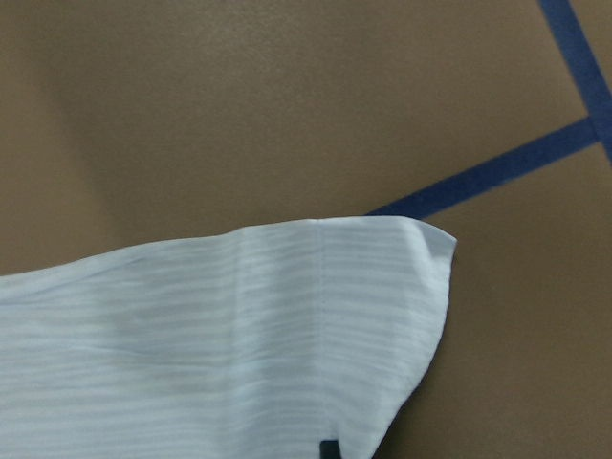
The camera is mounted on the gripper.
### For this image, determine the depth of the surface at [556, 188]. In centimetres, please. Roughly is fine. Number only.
16

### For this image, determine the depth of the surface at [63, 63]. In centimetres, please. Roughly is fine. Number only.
17

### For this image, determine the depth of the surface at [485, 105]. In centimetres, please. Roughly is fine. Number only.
16

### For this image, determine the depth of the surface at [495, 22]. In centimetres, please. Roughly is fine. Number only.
16

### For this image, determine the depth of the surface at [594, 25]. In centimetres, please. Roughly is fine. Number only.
16

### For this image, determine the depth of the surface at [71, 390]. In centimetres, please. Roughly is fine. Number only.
17

